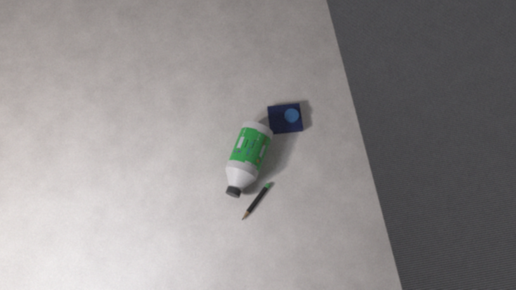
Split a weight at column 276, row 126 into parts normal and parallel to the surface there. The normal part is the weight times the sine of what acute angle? approximately 90 deg
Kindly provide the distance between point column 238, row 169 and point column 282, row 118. approximately 0.167 meters
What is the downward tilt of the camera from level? approximately 69 deg
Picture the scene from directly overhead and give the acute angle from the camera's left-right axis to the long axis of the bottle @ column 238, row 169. approximately 70 deg
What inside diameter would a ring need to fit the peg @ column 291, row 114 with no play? approximately 0.031 meters
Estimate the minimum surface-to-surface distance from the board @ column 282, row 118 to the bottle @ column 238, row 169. approximately 0.009 meters
